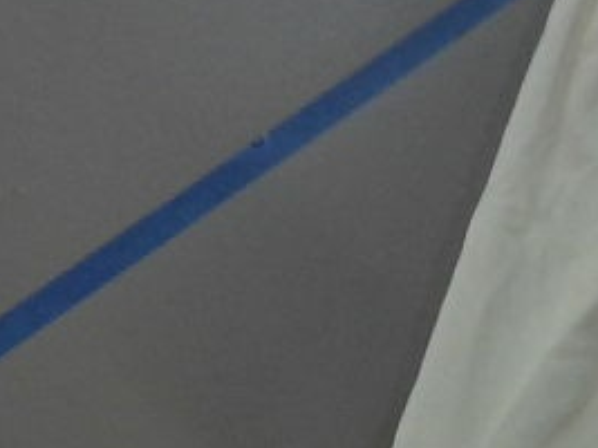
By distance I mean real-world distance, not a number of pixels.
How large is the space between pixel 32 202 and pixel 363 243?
9.0cm

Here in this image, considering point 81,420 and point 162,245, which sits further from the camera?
point 162,245

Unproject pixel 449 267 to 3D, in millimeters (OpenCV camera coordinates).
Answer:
(39, 11, 272)

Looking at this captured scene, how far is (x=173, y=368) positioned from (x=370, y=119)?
0.290ft

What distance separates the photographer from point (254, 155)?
0.948 feet

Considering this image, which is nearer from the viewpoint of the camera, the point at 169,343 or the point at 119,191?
the point at 169,343

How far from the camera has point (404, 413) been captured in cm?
25.3

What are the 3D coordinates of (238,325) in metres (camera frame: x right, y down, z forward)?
(-0.016, 0.026, 0.266)

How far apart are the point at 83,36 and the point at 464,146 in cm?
11.3

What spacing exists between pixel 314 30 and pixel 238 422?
11.7cm

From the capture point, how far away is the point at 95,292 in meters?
0.27

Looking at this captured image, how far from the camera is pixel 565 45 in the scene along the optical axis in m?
0.30

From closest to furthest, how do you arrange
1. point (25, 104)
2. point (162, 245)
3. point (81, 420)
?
1. point (81, 420)
2. point (162, 245)
3. point (25, 104)

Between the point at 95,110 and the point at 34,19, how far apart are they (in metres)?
0.04

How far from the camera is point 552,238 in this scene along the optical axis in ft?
0.89

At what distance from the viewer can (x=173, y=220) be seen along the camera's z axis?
0.921 ft

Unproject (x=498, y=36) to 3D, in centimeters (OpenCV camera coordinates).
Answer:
(5.6, -5.2, 30.3)

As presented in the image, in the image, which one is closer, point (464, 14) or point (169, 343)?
point (169, 343)

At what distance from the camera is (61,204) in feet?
0.93

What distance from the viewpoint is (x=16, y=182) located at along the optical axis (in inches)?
11.30

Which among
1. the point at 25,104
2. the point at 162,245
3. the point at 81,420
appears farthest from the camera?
the point at 25,104

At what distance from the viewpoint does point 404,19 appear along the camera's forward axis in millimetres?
306

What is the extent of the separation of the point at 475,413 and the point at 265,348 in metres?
0.06
